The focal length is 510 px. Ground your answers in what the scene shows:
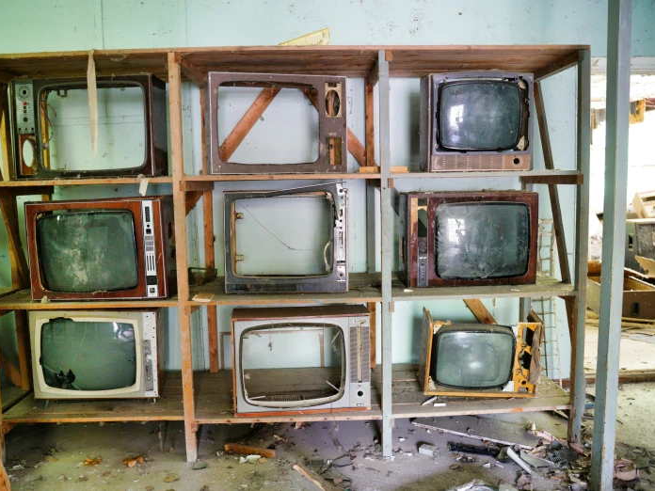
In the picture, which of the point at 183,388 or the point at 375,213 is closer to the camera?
the point at 183,388

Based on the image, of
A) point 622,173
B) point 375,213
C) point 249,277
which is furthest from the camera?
point 375,213

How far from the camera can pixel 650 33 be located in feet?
9.53

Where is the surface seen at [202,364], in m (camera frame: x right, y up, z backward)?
(-0.71, -0.68, -2.91)

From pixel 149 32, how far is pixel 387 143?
146 cm

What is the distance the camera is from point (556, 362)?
304 cm

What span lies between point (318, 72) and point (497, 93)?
35.4 inches

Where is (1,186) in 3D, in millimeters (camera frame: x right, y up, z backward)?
(-1458, 263, -2266)

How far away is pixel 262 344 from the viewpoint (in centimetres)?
293

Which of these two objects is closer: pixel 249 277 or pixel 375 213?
pixel 249 277

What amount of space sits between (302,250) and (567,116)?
5.44 ft

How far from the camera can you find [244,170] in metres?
2.23

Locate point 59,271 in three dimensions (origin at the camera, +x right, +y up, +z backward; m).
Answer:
(-1.22, -0.12, -2.32)

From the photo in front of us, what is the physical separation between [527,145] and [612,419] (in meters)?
1.22

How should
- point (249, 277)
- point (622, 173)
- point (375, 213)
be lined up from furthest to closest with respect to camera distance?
point (375, 213) > point (249, 277) > point (622, 173)

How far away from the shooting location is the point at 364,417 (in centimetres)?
237

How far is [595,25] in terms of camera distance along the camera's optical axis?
2.85 meters

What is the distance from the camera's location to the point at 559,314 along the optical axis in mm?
3020

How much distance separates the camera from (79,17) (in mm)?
2683

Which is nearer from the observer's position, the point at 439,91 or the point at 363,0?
the point at 439,91

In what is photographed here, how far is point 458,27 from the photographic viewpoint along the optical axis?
2791 mm

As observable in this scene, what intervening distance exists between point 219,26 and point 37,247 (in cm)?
145

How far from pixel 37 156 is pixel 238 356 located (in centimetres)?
125
